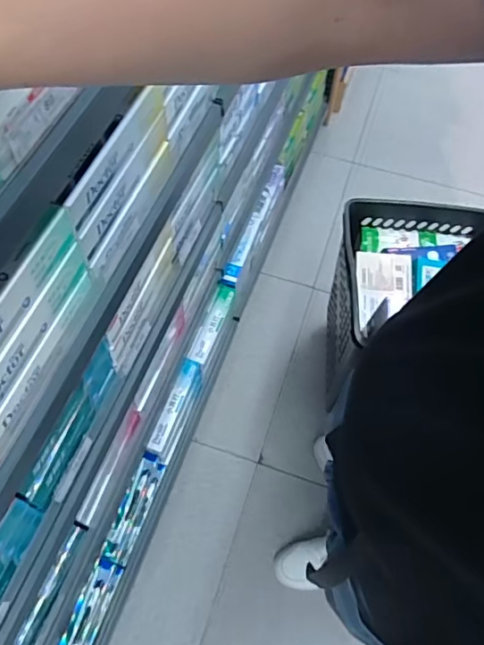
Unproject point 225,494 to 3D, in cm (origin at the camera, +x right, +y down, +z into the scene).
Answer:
(-4.2, 43.9, 131.3)

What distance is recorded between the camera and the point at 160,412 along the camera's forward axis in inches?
44.34

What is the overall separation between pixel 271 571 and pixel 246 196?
937 millimetres

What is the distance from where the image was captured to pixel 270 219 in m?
1.502

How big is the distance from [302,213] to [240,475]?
2.979 ft

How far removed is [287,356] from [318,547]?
1.760ft

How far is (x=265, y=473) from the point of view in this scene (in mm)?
1354

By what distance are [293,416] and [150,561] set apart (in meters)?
0.523

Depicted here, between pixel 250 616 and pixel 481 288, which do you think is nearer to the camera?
pixel 481 288

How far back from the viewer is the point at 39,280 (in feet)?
1.723

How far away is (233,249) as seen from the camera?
1.328m

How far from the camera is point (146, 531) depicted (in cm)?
114.5

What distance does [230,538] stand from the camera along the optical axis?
1271mm

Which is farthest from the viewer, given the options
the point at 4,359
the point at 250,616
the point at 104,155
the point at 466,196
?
the point at 466,196

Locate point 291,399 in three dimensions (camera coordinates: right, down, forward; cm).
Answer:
(14.2, 22.1, 147.0)

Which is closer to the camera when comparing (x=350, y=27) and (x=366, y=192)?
(x=350, y=27)

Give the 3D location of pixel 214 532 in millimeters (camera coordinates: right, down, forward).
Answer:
(-67, 520, 1270)

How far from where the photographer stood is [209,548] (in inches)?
49.40

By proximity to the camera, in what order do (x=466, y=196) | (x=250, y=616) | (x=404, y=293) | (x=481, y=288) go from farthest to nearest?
(x=466, y=196)
(x=250, y=616)
(x=404, y=293)
(x=481, y=288)

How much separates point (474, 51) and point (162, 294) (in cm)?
71.3

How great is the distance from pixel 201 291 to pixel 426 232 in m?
0.555

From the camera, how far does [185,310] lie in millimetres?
1182

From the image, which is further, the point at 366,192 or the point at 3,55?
the point at 366,192
